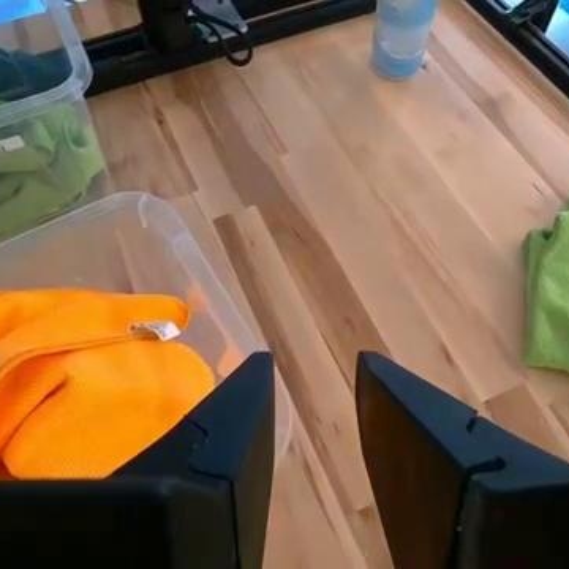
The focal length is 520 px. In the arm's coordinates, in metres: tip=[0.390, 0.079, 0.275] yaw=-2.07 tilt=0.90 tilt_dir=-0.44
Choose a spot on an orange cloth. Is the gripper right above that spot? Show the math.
Orange cloth: at (19, 389)
Spot straight below the gripper: (319, 524)
Gap right in the image ≈ -0.150 m
Gap up in the image ≈ 0.047 m
Image right, in the arm's axes = (cos(yaw), sin(yaw)) = (cos(-2.07), sin(-2.07)) = (-0.479, -0.878)
Image up, in the arm's axes = (-sin(yaw), cos(yaw)) = (0.878, -0.479)
Move = gap right · image right + gap up · image up = -0.150 · (-0.479, -0.878) + 0.047 · (0.878, -0.479) = (0.113, 0.109) m
Goal = tip + move = (0.390, 0.079) + (0.113, 0.109) = (0.503, 0.188) m
Length of the move = √(0.113² + 0.109²) = 0.157 m
Lined up (within 0.02 m)? 0.157 ≥ 0.02, so no
